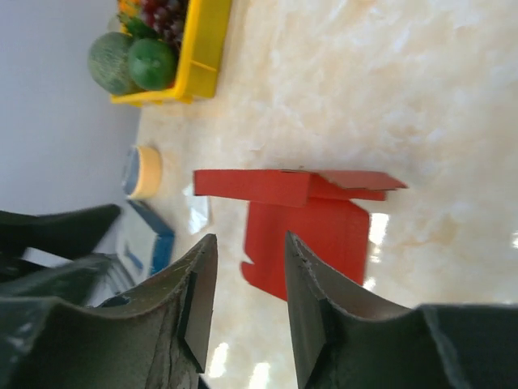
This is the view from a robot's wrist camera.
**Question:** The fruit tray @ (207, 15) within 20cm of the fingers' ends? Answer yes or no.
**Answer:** no

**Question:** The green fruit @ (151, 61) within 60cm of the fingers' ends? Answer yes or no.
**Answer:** yes

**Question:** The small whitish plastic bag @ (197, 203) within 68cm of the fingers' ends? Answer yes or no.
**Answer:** yes

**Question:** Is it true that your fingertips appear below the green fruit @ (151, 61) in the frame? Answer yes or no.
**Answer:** yes

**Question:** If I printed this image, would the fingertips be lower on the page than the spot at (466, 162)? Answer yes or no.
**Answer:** yes

